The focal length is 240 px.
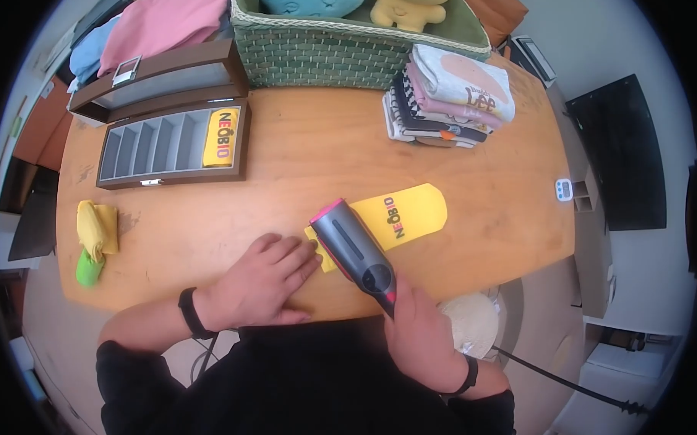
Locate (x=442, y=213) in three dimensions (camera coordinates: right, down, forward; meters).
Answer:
(0.164, -0.006, 0.389)

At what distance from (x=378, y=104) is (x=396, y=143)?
0.083 m

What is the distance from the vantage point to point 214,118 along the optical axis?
0.287 metres

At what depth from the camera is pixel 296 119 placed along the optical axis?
0.357 meters

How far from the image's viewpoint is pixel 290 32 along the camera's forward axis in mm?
222

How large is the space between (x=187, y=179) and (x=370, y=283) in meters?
0.300

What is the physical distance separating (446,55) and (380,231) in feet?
0.957

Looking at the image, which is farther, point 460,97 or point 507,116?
point 507,116

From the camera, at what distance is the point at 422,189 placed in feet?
1.265

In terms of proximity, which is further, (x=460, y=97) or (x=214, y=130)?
(x=214, y=130)

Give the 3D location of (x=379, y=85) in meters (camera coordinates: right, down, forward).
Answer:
(0.055, -0.235, 0.368)

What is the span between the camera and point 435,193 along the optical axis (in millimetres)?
391

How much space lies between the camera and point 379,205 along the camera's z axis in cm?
37.0

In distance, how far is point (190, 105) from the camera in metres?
0.274

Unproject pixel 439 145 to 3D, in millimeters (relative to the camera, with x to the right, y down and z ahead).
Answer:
(169, -135, 400)

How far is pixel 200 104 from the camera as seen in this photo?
0.281 m

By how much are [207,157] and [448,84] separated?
337mm

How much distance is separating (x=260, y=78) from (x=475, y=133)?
383 mm

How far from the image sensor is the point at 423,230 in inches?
14.89

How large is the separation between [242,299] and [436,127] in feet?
1.247
